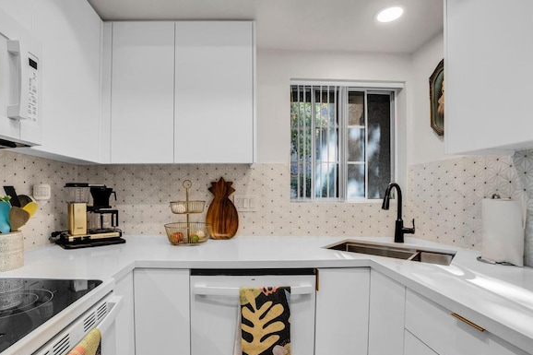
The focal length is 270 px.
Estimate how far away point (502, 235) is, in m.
1.200
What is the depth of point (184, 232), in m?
1.683
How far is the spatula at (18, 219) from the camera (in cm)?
115.0
